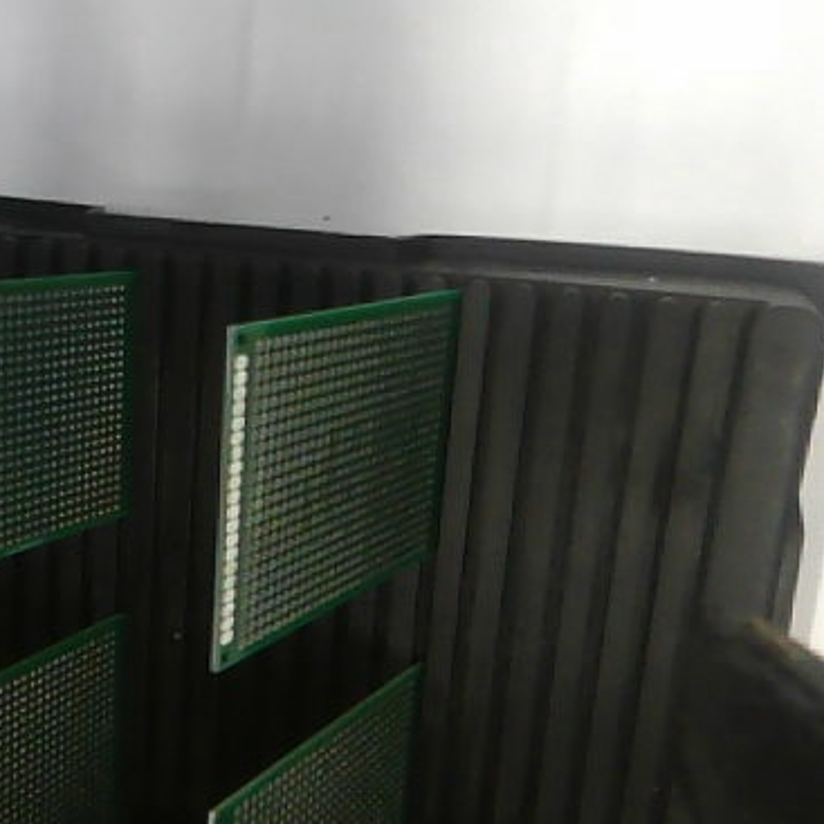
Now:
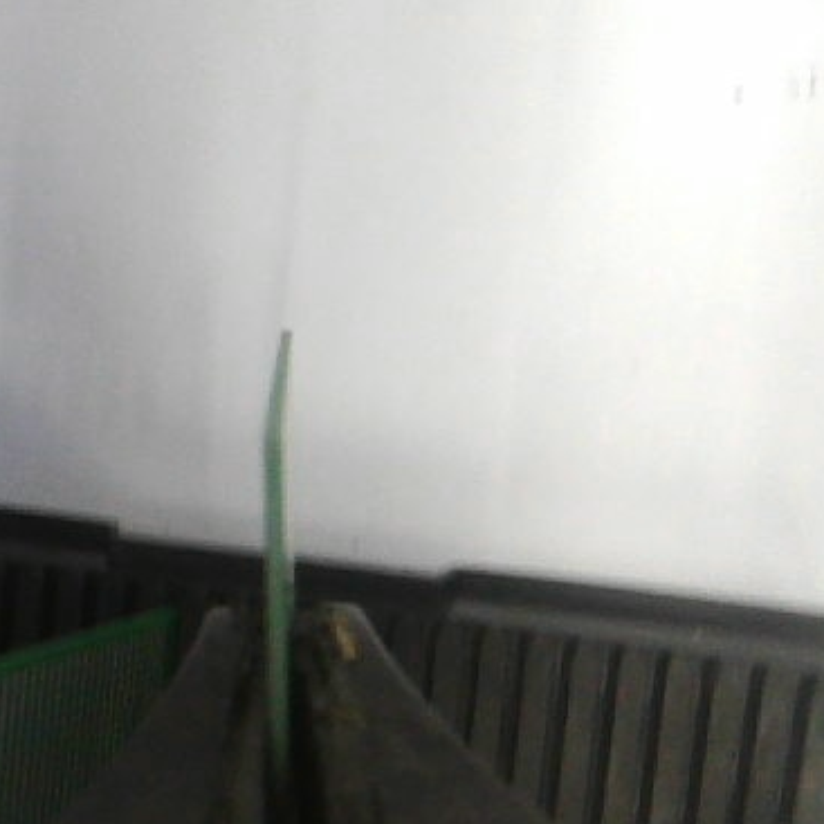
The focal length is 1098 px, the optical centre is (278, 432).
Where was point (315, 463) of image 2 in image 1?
[287, 137]
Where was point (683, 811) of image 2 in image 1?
[619, 445]
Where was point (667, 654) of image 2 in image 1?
[606, 289]
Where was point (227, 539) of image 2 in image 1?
[201, 214]
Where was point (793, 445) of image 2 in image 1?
[779, 81]
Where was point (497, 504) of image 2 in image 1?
[466, 166]
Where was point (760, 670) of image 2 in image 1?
[701, 306]
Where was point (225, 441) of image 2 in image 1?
[200, 119]
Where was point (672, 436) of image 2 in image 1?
[649, 81]
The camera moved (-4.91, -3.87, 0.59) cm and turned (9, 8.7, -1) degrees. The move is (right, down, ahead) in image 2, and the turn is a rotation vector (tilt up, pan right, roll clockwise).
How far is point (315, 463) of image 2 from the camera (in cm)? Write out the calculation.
Same point in image 1: (287, 137)
Lens distortion: small
With the camera's turn undone = (287, 137) rotated by (-9, -8.7, 1) degrees = (125, 313)
Disparity in x = 125 - 315 = -190 px
Pixels from centre = 125 - 278 = -153 px
Depth = (focal length × move right - pixels from centre × move ahead) / disparity = (1098 × (-4.91) - (-153) × 0.59) / (-190) = (-5391.18 - (-90.27)) / (-190) = -5300.91 / (-190) = 27.9 cm
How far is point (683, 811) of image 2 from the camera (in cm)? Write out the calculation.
Same point in image 1: (619, 445)
Lens distortion: small
With the camera's turn undone = (619, 445) rotated by (-9, -8.7, 1) degrees = (445, 621)
Disparity in x = 445 - 683 = -238 px
Pixels from centre = 445 - 278 = 167 px
Depth = (focal length × move right - pixels from centre × move ahead) / disparity = (1098 × (-4.91) - 167 × 0.59) / (-238) = (-5391.18 - 98.53) / (-238) = -5489.71 / (-238) = 23.1 cm
